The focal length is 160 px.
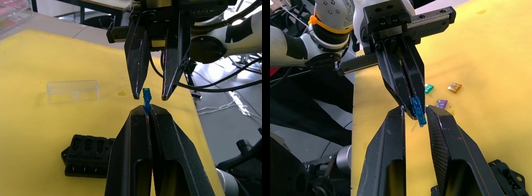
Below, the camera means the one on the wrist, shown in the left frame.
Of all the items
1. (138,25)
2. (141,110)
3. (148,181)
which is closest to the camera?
(148,181)

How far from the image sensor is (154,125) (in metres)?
0.07

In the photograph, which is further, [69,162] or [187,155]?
[69,162]

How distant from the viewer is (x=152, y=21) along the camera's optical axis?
0.429ft

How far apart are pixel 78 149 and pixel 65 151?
0.03 metres

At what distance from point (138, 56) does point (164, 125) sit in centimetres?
5.7

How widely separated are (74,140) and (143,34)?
5.99 inches

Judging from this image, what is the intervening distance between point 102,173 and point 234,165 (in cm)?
55.8

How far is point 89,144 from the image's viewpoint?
0.20m

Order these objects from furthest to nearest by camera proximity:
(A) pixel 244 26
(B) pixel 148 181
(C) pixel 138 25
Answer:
(A) pixel 244 26, (C) pixel 138 25, (B) pixel 148 181

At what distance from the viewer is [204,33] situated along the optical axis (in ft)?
0.84

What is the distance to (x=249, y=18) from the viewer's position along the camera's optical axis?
244mm

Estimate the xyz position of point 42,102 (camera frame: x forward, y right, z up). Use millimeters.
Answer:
(277, -153, -8)

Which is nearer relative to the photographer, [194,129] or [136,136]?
[136,136]

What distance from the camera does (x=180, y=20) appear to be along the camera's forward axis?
4.66 inches

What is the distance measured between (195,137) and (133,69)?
237mm

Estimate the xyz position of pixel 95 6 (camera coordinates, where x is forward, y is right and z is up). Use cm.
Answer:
(107.6, -24.0, 61.3)

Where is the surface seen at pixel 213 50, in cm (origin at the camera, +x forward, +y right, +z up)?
(27.1, 14.0, 8.0)

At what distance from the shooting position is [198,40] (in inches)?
10.38

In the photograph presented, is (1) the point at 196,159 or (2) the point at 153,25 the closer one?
(1) the point at 196,159

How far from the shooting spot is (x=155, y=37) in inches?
5.38

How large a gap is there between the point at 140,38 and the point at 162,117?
2.78 inches

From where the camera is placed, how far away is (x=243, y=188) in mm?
390
